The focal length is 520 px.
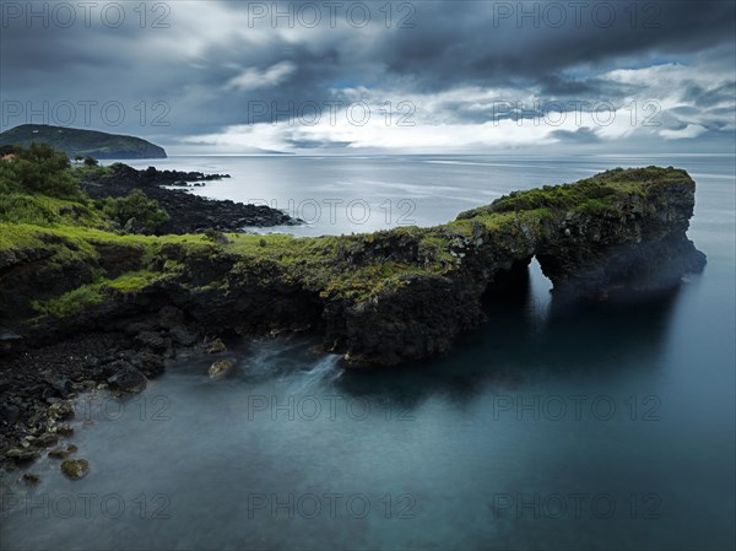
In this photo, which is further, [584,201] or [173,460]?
[584,201]

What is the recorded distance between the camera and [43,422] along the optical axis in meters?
29.8

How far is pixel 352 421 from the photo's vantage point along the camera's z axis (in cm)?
3262

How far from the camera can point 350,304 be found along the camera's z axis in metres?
39.0

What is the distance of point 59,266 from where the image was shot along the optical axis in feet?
129

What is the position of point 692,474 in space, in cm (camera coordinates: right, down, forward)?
(1717, 1052, 2744)

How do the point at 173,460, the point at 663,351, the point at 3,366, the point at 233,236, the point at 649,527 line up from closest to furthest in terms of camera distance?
the point at 649,527 → the point at 173,460 → the point at 3,366 → the point at 663,351 → the point at 233,236

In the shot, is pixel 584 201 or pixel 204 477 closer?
pixel 204 477

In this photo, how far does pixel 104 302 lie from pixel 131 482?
18141 mm

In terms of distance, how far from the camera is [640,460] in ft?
94.1

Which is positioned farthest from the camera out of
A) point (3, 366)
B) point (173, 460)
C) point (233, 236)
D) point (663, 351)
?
point (233, 236)

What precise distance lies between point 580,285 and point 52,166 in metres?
63.2

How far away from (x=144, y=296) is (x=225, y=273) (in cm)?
653

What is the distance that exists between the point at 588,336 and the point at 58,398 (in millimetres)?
41393

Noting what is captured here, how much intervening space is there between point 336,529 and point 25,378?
2310 cm

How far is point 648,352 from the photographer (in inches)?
1704

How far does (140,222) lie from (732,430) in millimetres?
66075

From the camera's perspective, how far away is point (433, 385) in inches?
1437

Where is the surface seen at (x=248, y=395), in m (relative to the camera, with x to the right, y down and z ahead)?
(-7.99, 8.03, 34.62)

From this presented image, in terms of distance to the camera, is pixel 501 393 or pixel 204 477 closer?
pixel 204 477

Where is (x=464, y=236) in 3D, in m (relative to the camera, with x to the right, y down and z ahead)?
(8.07, -3.29, 43.47)

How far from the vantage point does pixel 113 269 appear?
43.0 m

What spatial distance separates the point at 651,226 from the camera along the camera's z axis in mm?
57312
